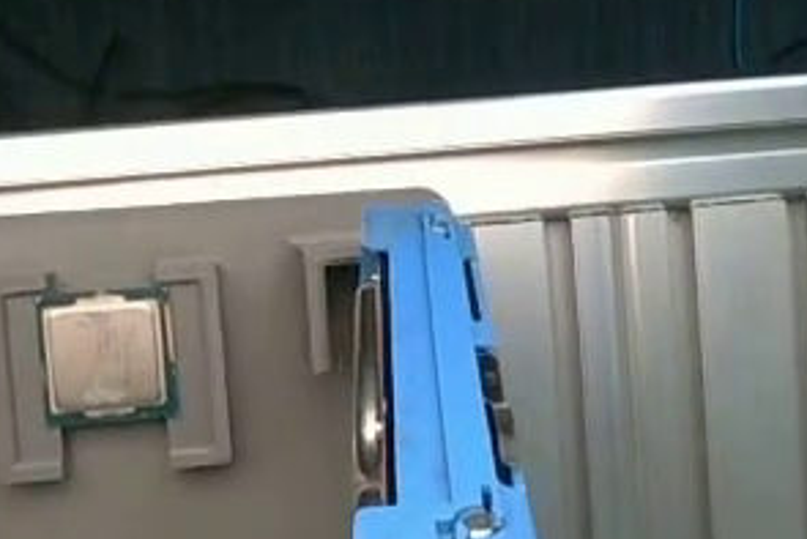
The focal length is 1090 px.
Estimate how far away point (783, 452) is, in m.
0.351
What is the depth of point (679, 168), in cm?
34.4
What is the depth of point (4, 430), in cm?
30.4
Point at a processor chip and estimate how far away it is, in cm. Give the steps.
Position in the image: (105, 340)
Opposite edges: (102, 294), (113, 422)
Span in the image = √((113 − 102)² + (422 − 294)²) = 128 px
True span ≈ 3.7 cm
Distance = focal length × true span ÷ span in the image = 1090 × 3.7 ÷ 128 = 31.5 cm
